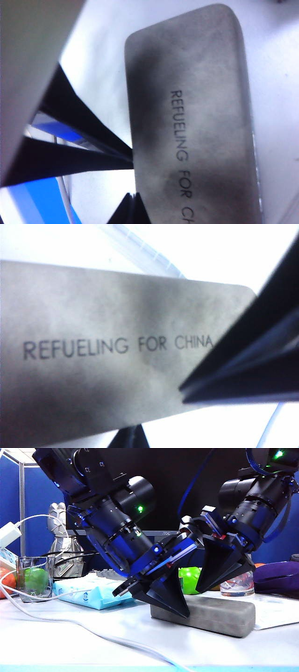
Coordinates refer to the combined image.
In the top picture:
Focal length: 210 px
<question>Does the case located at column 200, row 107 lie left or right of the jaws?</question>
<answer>Looks like right.</answer>
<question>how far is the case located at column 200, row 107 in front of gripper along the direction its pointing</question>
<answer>1.1 in or so.</answer>
